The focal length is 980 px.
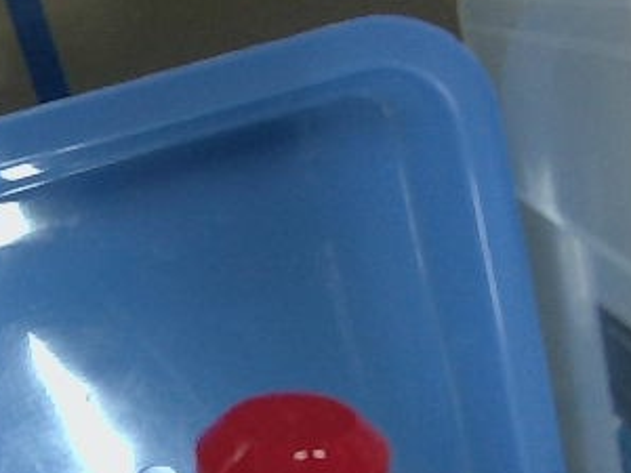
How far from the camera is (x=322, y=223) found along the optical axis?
0.282m

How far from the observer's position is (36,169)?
9.60 inches

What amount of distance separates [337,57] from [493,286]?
0.079m

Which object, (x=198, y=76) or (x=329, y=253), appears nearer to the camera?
(x=198, y=76)

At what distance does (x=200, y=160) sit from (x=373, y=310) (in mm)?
68

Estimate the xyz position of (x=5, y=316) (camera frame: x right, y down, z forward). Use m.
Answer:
(-0.088, 0.023, 0.271)

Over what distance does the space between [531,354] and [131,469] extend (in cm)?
12.2

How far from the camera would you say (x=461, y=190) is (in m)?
0.268

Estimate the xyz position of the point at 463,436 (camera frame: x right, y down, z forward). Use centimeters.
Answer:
(4.6, 6.2, 30.5)

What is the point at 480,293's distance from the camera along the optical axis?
27.7 cm

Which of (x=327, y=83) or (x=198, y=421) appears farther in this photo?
(x=198, y=421)

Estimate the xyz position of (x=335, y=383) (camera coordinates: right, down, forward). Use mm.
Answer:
(6, 44, 293)

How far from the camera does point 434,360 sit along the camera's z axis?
0.979 ft

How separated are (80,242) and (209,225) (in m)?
0.037

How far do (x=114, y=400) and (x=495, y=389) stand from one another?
112 mm

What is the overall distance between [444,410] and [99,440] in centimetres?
10.6

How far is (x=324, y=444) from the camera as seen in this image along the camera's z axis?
0.440 ft

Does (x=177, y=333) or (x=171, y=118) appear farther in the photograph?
(x=177, y=333)

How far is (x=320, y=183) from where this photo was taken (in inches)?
11.01

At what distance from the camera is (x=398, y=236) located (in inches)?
11.33

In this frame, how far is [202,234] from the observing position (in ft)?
0.907
